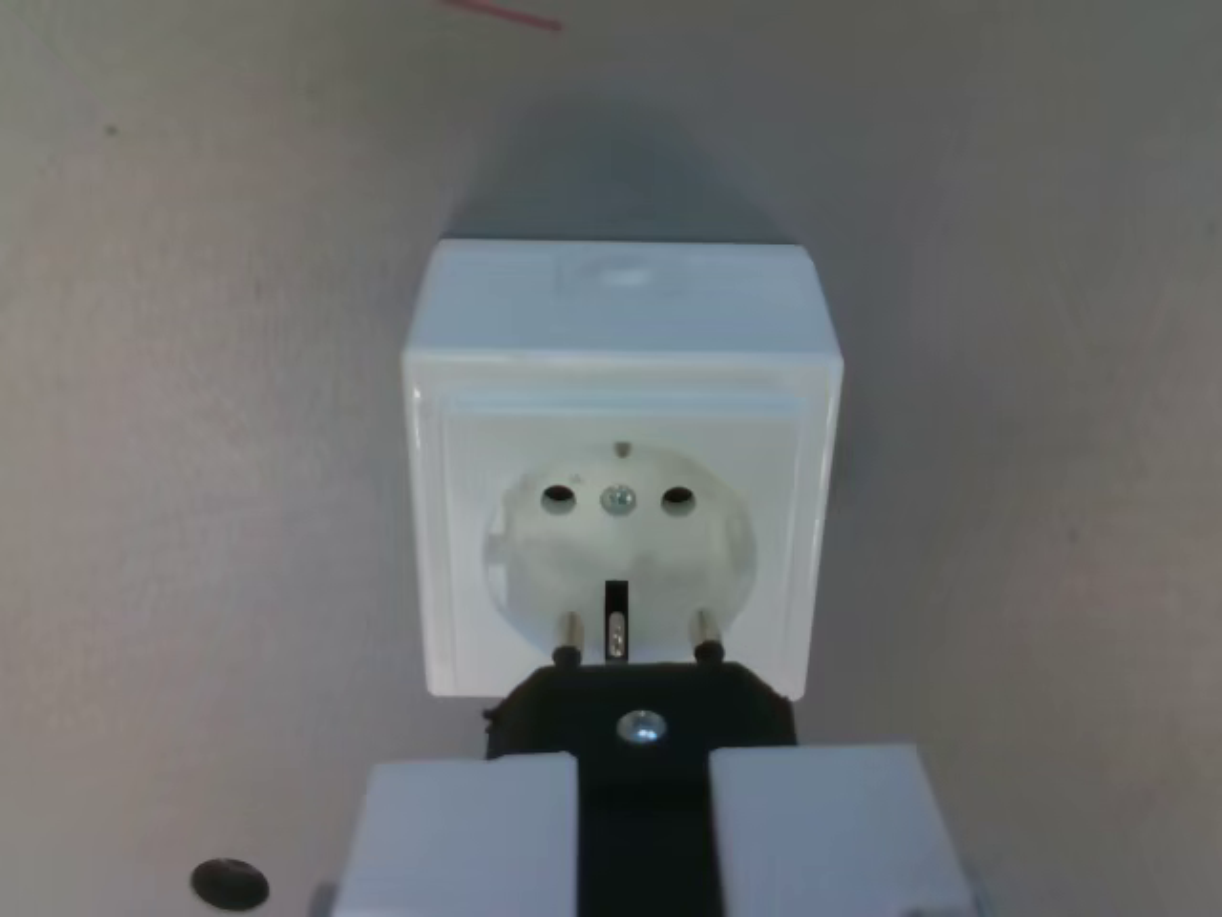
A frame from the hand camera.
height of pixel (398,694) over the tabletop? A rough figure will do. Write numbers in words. zero centimetres
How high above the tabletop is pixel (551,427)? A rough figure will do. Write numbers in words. five centimetres
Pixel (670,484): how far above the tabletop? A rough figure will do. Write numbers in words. three centimetres
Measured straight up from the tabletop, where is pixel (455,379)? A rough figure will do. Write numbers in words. five centimetres
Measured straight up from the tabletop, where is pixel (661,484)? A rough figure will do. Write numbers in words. three centimetres
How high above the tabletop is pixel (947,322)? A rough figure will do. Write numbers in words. zero centimetres
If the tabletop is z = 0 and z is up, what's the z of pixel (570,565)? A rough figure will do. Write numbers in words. three centimetres
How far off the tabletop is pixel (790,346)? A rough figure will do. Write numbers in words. four centimetres
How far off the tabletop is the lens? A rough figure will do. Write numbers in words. nineteen centimetres
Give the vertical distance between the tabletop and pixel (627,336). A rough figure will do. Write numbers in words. four centimetres
